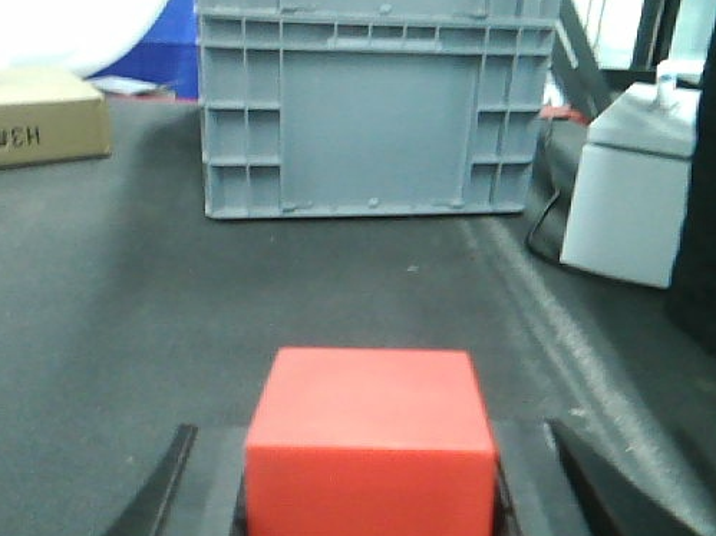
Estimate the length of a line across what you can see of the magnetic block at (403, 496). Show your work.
Physical size ≈ 3.2 cm
Edge pixels: (247, 496), (492, 496)
Apparent size = 492 − 247 = 245 px
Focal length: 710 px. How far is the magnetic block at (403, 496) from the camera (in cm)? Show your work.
Depth = focal length × physical size / apparent size = 710 × 3.2 / 245 = 9.3 cm
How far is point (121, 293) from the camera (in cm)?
65.5
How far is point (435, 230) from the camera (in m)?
0.820
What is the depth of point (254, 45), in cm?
73.1
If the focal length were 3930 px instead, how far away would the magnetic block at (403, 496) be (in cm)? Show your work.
Depth = focal length × physical size / apparent size = 3930 × 3.2 / 245 = 51.3 cm
